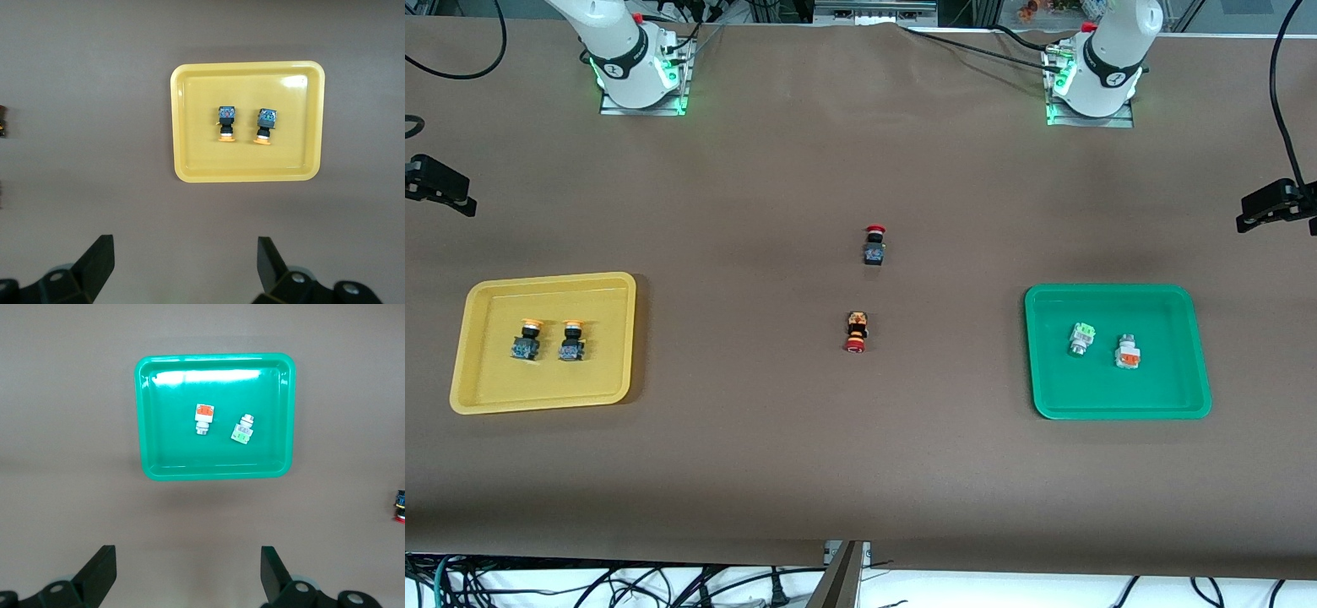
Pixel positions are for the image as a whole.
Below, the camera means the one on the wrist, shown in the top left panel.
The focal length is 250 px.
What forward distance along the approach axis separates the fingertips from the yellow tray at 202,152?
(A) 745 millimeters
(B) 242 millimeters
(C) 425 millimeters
C
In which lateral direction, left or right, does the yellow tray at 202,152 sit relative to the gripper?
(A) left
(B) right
B
